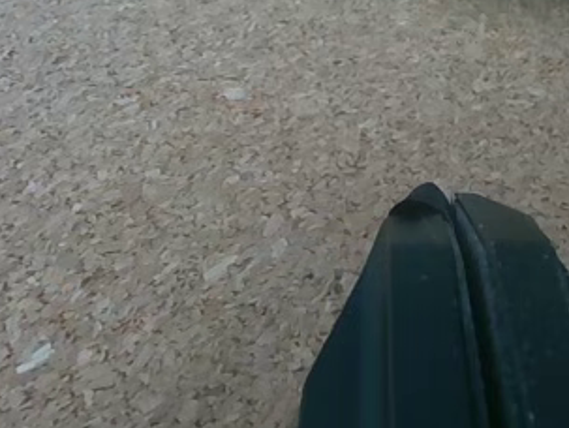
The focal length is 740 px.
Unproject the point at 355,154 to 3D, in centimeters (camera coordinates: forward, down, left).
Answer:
(12.0, -1.0, -1.2)

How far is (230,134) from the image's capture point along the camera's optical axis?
125 millimetres

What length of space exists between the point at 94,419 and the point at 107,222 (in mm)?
30

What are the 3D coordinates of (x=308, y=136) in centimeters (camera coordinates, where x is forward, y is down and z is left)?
(12.4, -1.3, -0.4)

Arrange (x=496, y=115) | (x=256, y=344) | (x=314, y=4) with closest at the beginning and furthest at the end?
(x=256, y=344), (x=496, y=115), (x=314, y=4)

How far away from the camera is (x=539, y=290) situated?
0.074 metres

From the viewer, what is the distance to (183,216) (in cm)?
11.5

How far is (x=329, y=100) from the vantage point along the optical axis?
0.128 metres

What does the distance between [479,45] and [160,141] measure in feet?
0.203

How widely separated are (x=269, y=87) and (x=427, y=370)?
77mm

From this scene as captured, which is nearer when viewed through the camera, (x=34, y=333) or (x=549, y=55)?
(x=34, y=333)

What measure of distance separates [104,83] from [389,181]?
0.054 metres

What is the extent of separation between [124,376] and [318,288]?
27 millimetres

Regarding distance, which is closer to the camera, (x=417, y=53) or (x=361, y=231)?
(x=361, y=231)

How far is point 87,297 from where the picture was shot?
107mm

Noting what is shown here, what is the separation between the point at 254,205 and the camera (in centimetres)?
11.5

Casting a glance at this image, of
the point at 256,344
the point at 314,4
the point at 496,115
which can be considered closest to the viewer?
the point at 256,344

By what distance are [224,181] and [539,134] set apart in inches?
2.10

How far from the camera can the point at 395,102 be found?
128mm

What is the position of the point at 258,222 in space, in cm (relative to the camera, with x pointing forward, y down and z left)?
(11.3, 0.1, 0.4)

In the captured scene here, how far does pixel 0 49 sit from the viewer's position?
0.461ft

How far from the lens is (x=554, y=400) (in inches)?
2.41
